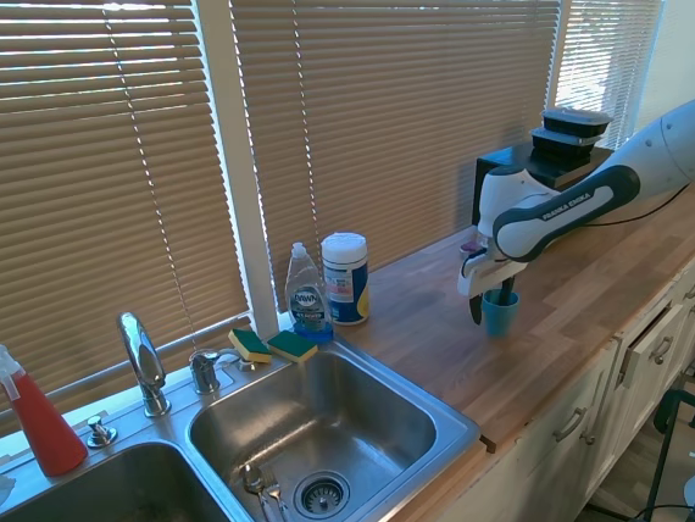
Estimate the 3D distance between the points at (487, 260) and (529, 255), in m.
0.16
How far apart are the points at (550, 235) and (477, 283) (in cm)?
22.8
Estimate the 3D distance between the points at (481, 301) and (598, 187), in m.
0.38
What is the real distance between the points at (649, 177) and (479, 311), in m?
0.45
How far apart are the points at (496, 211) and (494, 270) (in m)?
0.14
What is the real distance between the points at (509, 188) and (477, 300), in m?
0.26
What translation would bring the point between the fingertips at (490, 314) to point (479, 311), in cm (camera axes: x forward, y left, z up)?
-5.4, 3.6, 0.8
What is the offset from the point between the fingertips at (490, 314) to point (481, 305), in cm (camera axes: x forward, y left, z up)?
-6.2, 3.5, 2.1
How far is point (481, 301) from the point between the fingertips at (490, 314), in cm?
8.3
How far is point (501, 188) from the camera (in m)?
0.92
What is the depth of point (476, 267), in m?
0.99
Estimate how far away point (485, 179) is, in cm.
94.3
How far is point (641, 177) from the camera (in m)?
0.72
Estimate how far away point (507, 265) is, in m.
1.05
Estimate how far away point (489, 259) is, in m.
1.00
